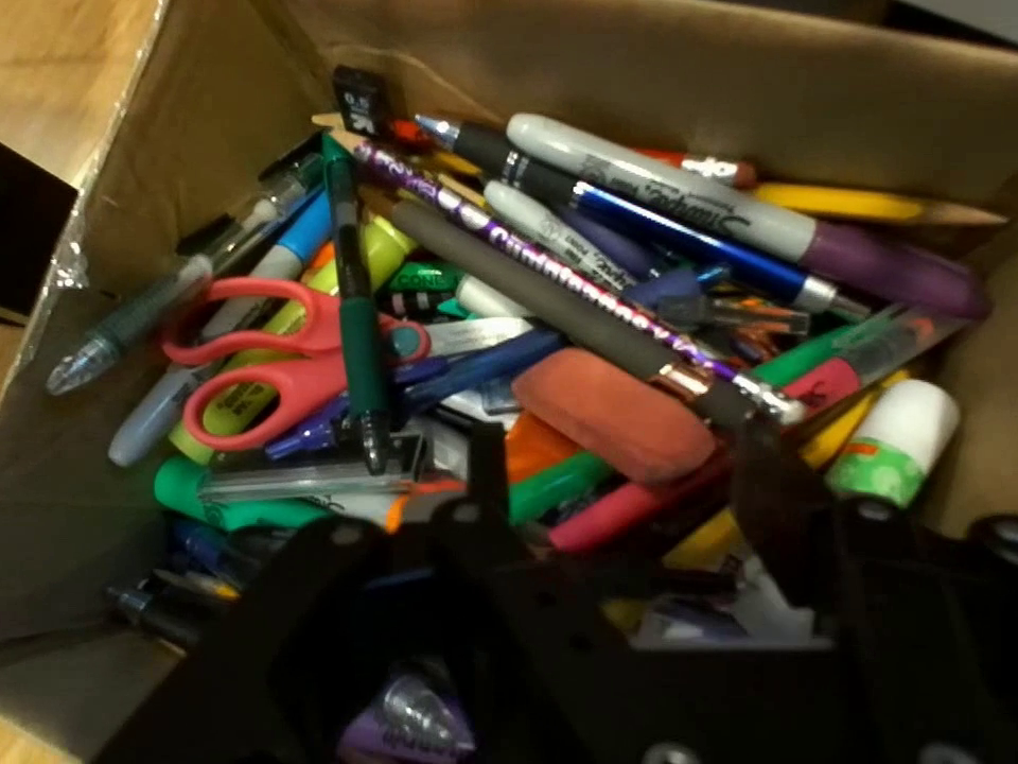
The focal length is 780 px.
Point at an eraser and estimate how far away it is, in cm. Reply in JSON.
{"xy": [612, 413], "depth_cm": 19.5}
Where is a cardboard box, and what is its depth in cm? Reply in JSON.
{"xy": [18, 500], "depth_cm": 20.7}
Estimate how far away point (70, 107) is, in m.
0.927
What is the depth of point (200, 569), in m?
0.250
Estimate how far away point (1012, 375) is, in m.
0.185
